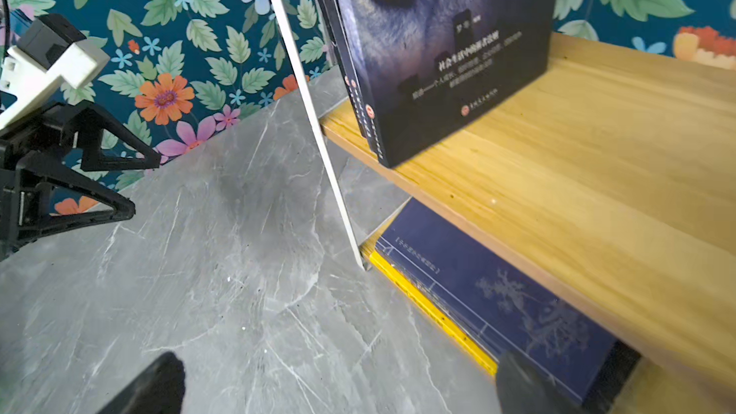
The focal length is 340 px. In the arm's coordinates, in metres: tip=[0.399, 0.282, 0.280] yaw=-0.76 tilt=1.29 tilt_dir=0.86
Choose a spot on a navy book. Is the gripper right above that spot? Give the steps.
Navy book: at (498, 304)
Going straight down, the gripper lands: below the image
Error right in the image ≈ 0.105 m
Error up in the image ≈ 0.096 m
Image right, in the arm's axes = (cos(yaw), sin(yaw)) = (cos(-0.76), sin(-0.76)) = (0.725, -0.689)
Image up, in the arm's axes = (-sin(yaw), cos(yaw)) = (0.689, 0.725)
Move = error right × image right + error up × image up = 0.105 × (0.725, -0.689) + 0.096 × (0.689, 0.725) = (0.142, -0.003) m
Goal = tip + move = (0.399, 0.282) + (0.142, -0.003) = (0.541, 0.279) m
Length of the move = √(0.142² + (-0.003)²) = 0.142 m
Lined up (within 0.02 m)? 0.142 ≥ 0.02, so no
